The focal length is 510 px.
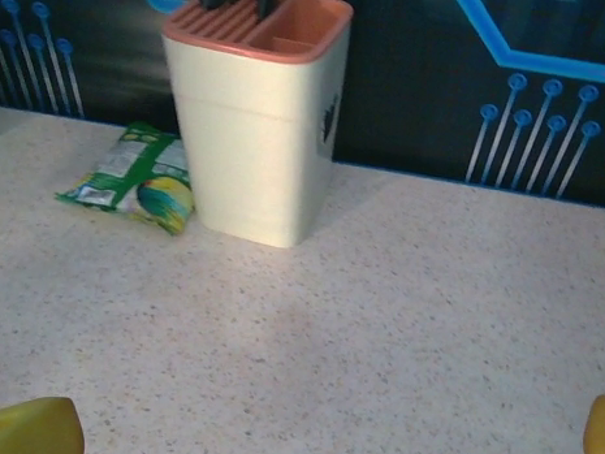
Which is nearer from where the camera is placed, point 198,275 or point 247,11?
point 247,11

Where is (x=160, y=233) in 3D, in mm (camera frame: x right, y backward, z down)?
(-141, -514, 6)

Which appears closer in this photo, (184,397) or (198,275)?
(184,397)

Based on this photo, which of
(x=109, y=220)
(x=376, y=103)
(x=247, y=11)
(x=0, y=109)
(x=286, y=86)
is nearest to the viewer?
(x=286, y=86)

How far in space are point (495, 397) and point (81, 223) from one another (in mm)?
419

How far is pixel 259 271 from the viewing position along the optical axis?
48.3cm

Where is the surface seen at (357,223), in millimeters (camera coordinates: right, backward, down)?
(58, -538, -4)

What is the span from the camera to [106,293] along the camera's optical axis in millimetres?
456

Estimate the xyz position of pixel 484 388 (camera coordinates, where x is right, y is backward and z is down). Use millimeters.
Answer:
(147, -401, 130)

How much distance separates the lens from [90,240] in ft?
1.653

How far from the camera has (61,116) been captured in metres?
0.683

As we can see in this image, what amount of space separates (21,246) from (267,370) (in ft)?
0.891

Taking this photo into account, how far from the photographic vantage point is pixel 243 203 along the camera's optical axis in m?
0.477

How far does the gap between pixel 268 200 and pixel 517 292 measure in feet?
0.824

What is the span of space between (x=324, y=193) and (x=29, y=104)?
1.395 ft

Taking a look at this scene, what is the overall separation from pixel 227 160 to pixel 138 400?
0.206 meters

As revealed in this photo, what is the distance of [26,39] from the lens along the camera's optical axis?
2.034 ft

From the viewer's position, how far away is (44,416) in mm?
85

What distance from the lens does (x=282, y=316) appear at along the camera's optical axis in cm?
44.6

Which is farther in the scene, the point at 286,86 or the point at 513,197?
the point at 513,197

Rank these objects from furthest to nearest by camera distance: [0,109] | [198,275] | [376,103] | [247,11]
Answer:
[0,109]
[376,103]
[198,275]
[247,11]

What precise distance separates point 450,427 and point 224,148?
288 mm

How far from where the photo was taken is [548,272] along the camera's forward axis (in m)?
0.497
